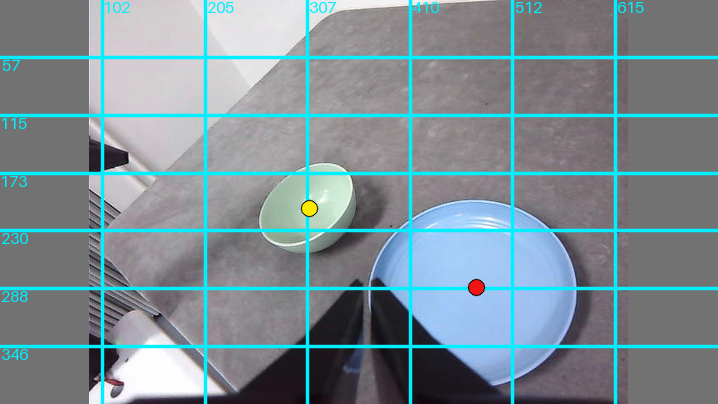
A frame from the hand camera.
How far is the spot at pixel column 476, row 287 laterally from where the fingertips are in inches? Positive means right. 4.5
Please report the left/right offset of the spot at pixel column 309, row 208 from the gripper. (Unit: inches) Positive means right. -3.3
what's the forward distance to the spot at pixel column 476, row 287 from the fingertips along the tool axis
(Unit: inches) 8.9
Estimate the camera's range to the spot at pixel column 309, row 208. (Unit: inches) 22.0
